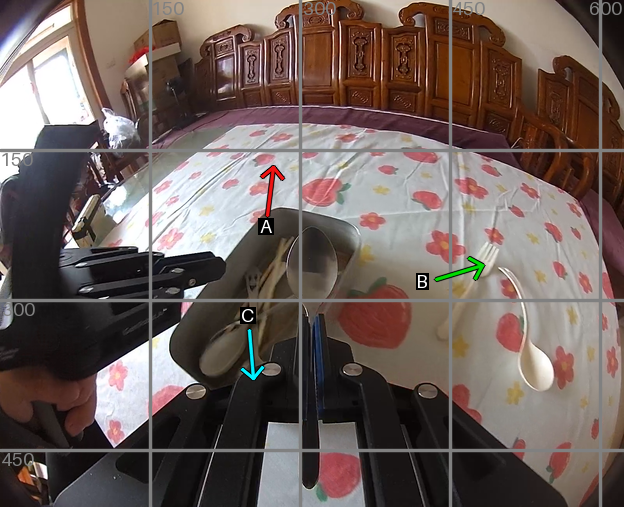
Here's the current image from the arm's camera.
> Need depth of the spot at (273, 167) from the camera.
18.0 in
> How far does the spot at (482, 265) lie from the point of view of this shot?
10.0 in
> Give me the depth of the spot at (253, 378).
3.0 in
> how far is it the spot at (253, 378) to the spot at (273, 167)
17.8 in
